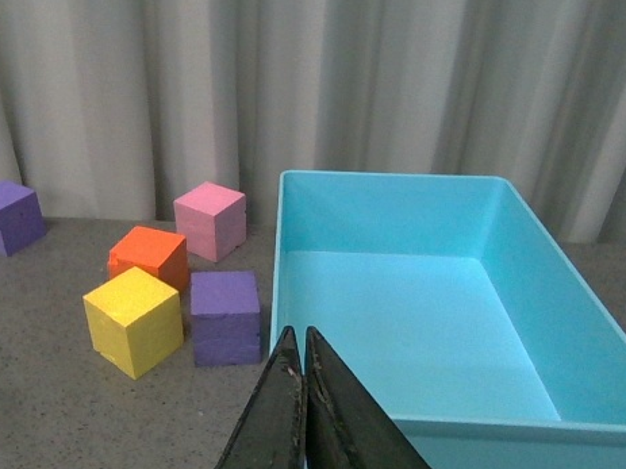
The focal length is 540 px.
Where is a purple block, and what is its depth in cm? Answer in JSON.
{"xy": [4, 214], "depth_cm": 61.5}
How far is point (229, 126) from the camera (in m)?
0.640
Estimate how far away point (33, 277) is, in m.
0.595
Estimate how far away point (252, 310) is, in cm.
44.8
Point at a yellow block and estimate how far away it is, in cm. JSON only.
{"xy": [134, 311], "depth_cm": 44.2}
